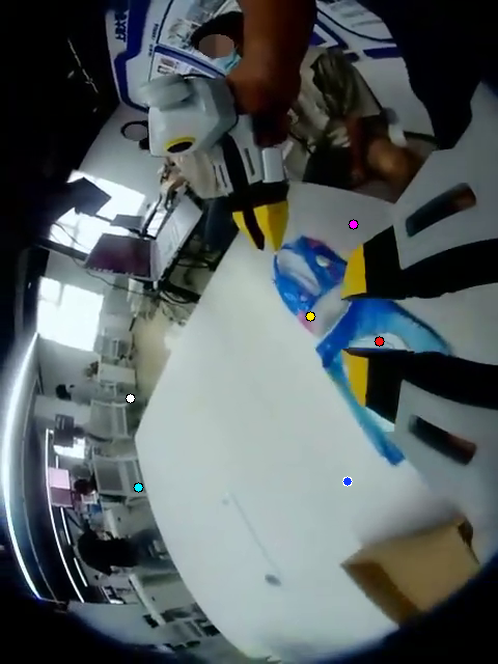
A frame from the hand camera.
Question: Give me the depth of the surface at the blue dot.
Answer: 0.204 meters

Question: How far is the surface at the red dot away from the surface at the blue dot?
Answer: 0.183 meters

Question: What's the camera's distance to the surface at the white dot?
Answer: 2.745 meters

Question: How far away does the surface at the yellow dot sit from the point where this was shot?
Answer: 0.271 meters

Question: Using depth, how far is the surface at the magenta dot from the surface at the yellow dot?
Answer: 0.172 meters

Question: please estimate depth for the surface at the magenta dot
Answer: 0.291 meters

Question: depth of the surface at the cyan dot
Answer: 1.593 meters

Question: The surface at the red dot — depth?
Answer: 0.202 meters

